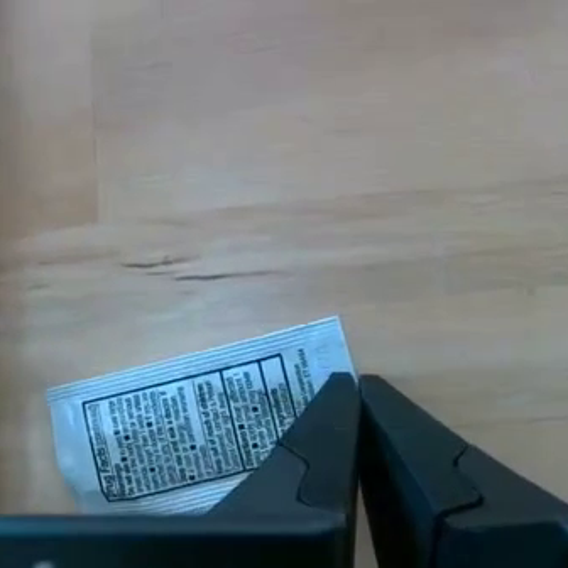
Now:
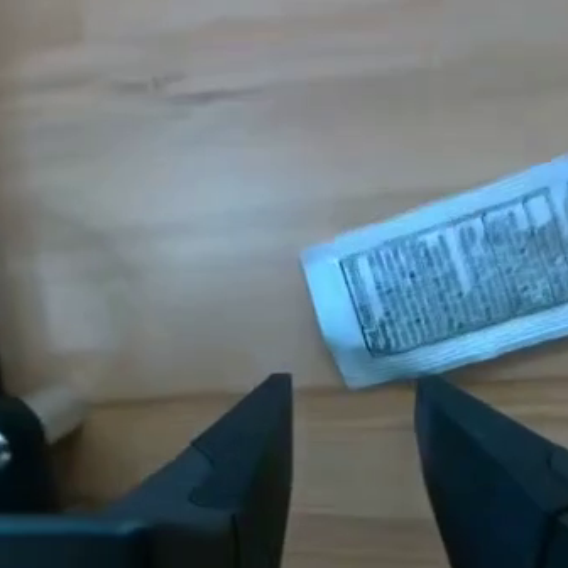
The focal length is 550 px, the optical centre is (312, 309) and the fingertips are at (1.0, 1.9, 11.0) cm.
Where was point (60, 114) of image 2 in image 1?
[65, 286]
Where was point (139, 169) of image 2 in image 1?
[140, 345]
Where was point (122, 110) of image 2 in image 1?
[128, 287]
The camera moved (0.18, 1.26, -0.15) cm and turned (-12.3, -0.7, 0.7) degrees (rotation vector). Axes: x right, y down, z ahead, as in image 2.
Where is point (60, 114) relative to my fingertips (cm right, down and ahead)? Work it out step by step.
Match in image 1: (65, 286)
Lens distortion: small
Corrected for the turn = (65, 286) rotated by (12.3, 0.7, -0.7) degrees = (64, 168)
Shift in y = 168 - 114 = 54 px
Pixels from centre = 168 - 309 = -141 px
Depth = (focal length × move down - pixels from centre × move ahead) / shift = (550 × 1.26 - (-141) × (-0.15)) / 54 = (693 - 21.15) / 54 = 671.85 / 54 = 12.4 cm
Right of the camera = (x - centre x) × depth / focal length = (60 - 312) × 12.4 / 550 = -5.7 cm
Down from the camera = (y - centre y) × depth / focal length = (114 - 309) × 12.4 / 550 = -4.4 cm
From the fingertips = (right, down, depth) - fingertips = (-5.7, -4.4, 12.4) - (1.0, 1.9, 11.0) = (-6.7, -6.3, 1.4) cm
Between the fingers? no
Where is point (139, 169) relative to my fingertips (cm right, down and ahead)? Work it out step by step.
Match in image 1: (140, 345)
Lens distortion: small
Corrected for the turn = (140, 345) rotated by (12.3, 0.7, -0.7) degrees = (146, 228)
Shift in y = 228 - 169 = 59 px
Pixels from centre = 228 - 309 = -81 px
Depth = (focal length × move down - pixels from centre × move ahead) / shift = (550 × 1.26 - (-81) × (-0.15)) / 59 = (693 - 12.15) / 59 = 680.85 / 59 = 11.5 cm
Right of the camera = (x - centre x) × depth / focal length = (139 - 312) × 11.5 / 550 = -3.6 cm
Down from the camera = (y - centre y) × depth / focal length = (169 - 309) × 11.5 / 550 = -2.9 cm
From the fingertips = (right, down, depth) - fingertips = (-3.6, -2.9, 11.5) - (1.0, 1.9, 11.0) = (-4.6, -4.8, 0.5) cm
Between the fingers? no
